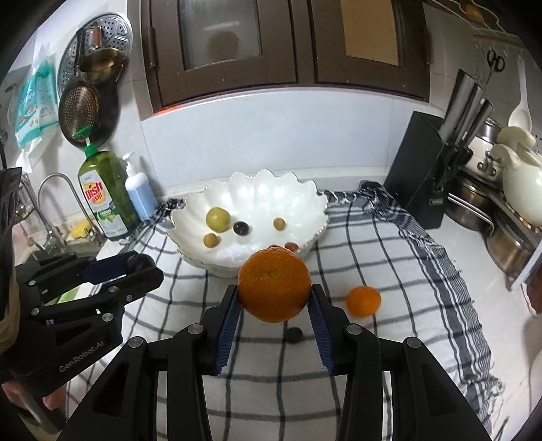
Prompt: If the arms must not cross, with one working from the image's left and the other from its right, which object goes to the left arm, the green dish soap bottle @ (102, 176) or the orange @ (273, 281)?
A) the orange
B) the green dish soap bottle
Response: B)

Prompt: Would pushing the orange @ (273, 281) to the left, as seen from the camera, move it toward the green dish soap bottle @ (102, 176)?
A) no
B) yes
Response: B)

